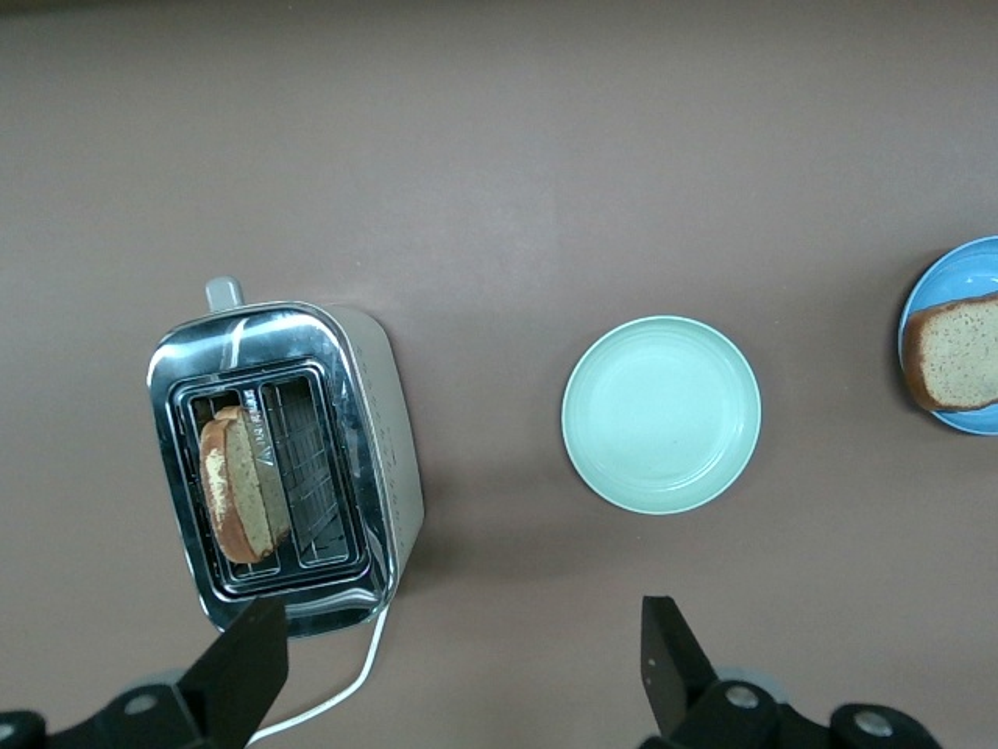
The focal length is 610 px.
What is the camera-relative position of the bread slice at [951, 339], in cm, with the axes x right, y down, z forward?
(43.0, -4.0, 57.5)
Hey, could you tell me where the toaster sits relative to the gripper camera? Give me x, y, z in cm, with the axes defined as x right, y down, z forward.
(-13.8, -0.8, 42.9)
